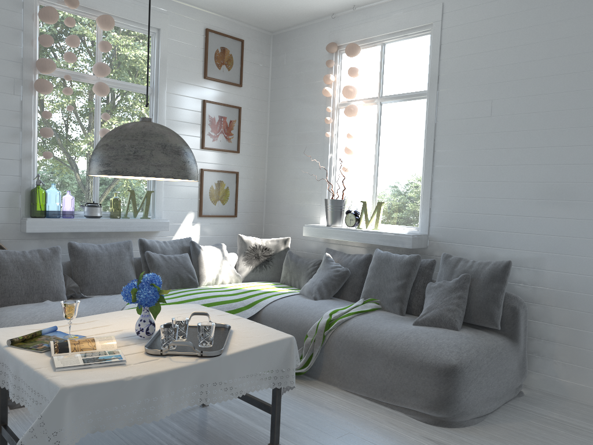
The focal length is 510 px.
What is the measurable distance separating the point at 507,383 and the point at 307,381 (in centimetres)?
157

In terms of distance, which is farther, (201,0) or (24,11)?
(201,0)

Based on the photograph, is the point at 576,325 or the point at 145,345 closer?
the point at 145,345

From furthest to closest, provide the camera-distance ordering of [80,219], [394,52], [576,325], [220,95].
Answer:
[220,95] > [394,52] > [80,219] > [576,325]

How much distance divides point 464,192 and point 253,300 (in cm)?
229

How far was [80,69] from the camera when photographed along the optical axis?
16.9ft

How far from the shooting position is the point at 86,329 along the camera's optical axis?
2.97m

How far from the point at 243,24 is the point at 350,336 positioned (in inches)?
168

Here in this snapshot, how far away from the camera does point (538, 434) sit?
3.49 meters

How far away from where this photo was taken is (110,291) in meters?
4.84

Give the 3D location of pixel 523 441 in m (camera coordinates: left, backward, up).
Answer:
(-1.49, -3.37, -1.37)

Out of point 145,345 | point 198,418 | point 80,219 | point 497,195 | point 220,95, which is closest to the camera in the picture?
point 145,345

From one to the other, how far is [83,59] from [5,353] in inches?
142

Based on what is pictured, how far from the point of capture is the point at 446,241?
500cm

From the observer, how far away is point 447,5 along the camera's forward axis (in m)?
4.97

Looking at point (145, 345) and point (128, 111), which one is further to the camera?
point (128, 111)

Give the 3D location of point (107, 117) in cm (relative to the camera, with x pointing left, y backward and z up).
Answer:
(190, -517, 115)

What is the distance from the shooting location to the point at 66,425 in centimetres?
204

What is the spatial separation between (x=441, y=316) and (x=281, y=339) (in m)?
1.70

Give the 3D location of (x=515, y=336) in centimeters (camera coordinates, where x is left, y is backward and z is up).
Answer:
(-176, -412, -84)

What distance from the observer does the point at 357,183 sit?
5.88m

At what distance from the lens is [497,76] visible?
462 centimetres

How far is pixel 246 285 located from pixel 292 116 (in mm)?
2306
